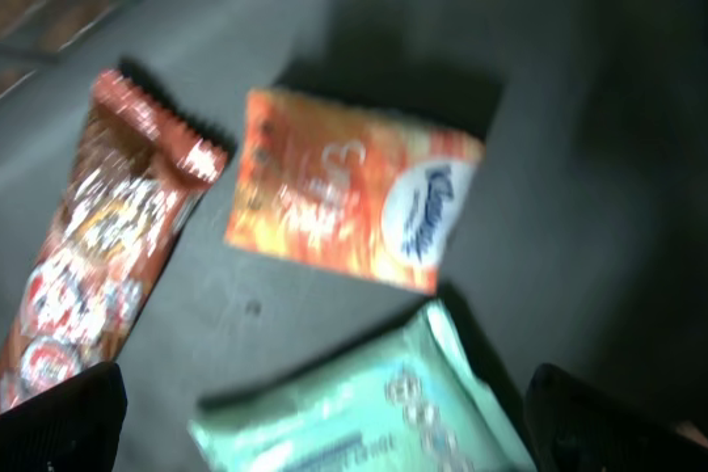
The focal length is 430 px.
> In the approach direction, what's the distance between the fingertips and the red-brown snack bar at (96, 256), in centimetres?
6.9 cm.
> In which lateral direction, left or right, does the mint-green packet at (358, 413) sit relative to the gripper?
Right.
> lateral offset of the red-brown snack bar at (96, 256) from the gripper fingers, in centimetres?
8.4 cm to the left.
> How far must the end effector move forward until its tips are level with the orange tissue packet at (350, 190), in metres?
0.050 m.
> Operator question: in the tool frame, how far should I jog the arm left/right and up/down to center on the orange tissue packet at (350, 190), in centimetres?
0.9 cm to the right, 2.8 cm up.
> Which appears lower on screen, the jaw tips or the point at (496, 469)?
The point at (496, 469).
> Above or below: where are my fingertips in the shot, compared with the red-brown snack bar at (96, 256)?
Below.
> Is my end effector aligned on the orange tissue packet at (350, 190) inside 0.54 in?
No.
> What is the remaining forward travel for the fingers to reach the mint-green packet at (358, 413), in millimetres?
50 mm.
